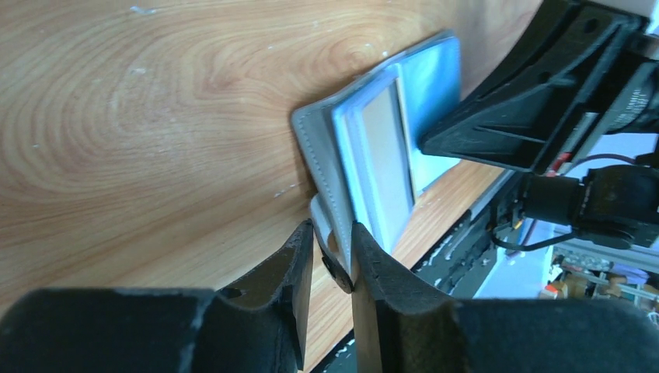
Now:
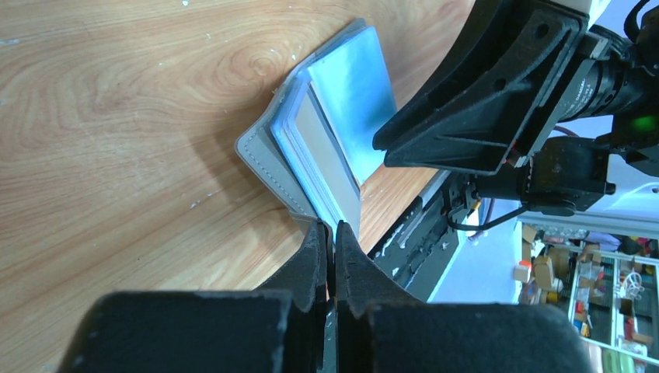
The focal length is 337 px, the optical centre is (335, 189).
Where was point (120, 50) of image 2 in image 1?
[238, 29]
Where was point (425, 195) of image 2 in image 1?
[474, 208]
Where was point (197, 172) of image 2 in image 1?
[285, 162]
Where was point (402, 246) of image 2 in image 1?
[447, 258]
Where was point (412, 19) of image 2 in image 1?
[492, 27]
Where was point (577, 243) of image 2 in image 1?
[596, 274]
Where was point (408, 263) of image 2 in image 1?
[449, 275]
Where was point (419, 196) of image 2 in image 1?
[469, 209]
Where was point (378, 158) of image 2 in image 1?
[440, 165]
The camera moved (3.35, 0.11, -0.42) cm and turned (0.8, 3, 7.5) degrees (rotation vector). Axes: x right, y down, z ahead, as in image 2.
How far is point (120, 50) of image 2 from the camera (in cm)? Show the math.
Match in image 1: (238, 29)
Lens distortion: small
Corrected for the turn = (238, 29) rotated by (-0.8, -3, -7.5) degrees = (199, 47)
Disparity in x = 199 - 120 = 79 px
Pixels from centre = 199 - 335 = -136 px
Depth = (focal length * move right - pixels from centre * move ahead) / disparity = (337 * 3.35 - (-136) * (-0.42)) / 79 = (1128.95 - 57.12) / 79 = 1071.83 / 79 = 13.6 cm
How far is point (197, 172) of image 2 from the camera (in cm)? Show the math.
Match in image 1: (285, 162)
Lens distortion: small
Corrected for the turn = (285, 162) rotated by (-0.8, -3, -7.5) degrees = (264, 174)
Disparity in x = 264 - 197 = 67 px
Pixels from centre = 264 - 335 = -71 px
Depth = (focal length * move right - pixels from centre * move ahead) / disparity = (337 * 3.35 - (-71) * (-0.42)) / 67 = (1128.95 - 29.82) / 67 = 1099.13 / 67 = 16.4 cm
